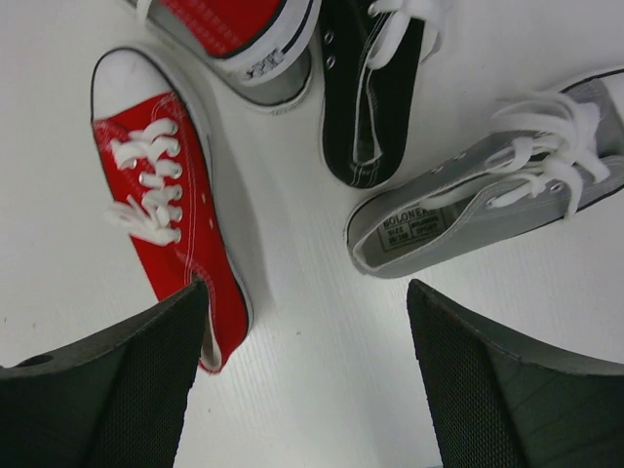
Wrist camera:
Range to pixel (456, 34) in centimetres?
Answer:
Around 28.8 cm
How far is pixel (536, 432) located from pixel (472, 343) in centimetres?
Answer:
Around 2.5 cm
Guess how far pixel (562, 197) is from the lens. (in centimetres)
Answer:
Around 24.8 cm
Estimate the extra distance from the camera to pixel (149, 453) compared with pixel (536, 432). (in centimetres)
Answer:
Around 3.1 cm
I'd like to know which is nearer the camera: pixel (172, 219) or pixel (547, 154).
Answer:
Pixel (547, 154)
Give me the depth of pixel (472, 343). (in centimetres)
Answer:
Around 8.7 cm
